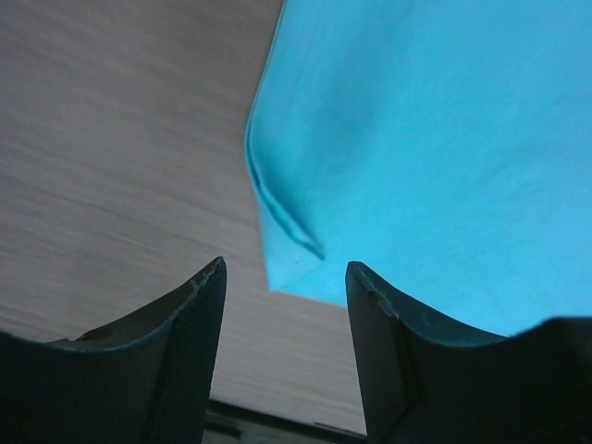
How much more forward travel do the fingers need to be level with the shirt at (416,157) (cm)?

9.2 centimetres

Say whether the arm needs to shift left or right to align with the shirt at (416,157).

Right

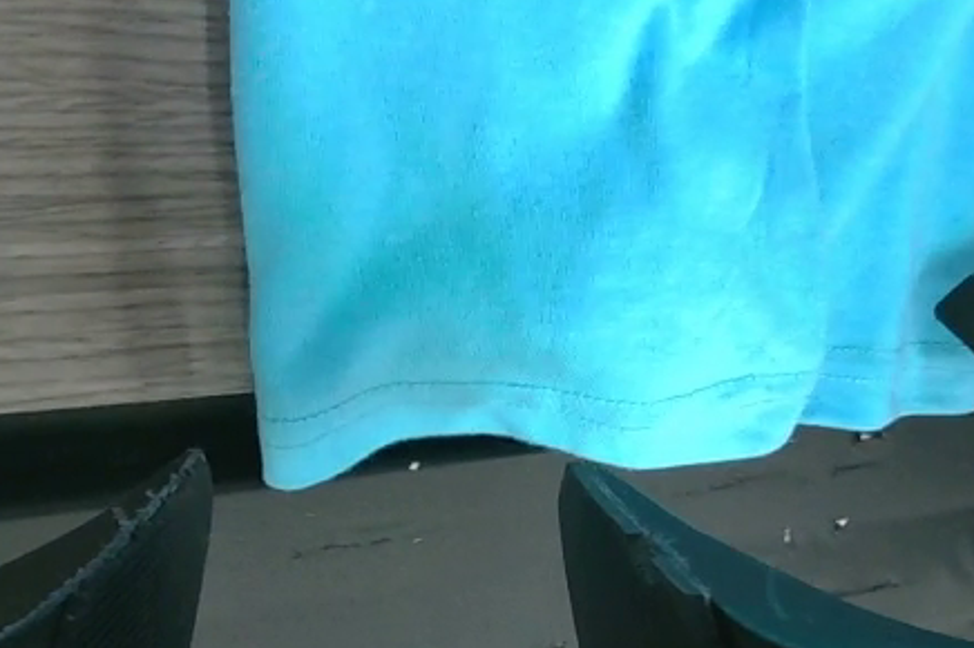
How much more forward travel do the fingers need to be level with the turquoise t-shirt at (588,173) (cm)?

4.6 centimetres

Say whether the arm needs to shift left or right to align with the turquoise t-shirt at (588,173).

Right

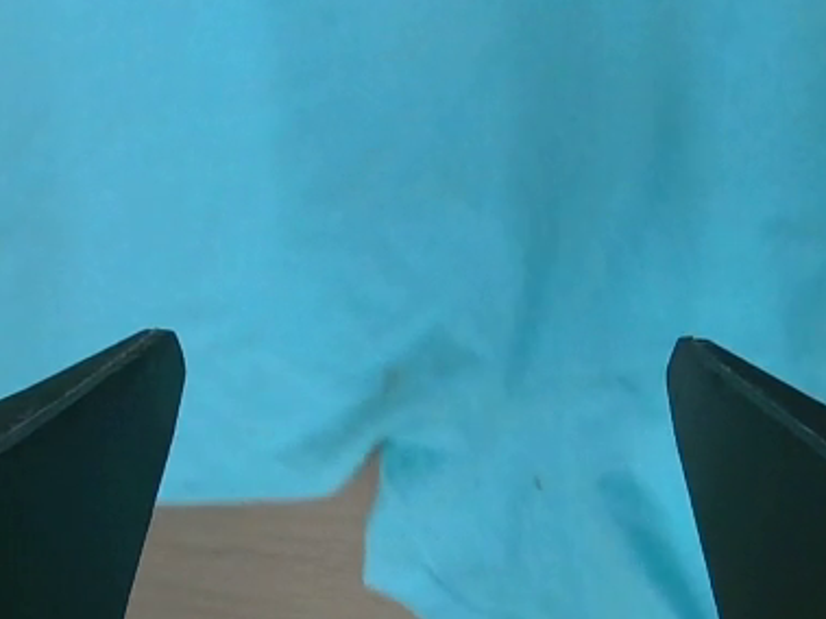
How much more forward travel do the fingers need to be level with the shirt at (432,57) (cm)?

18.4 centimetres

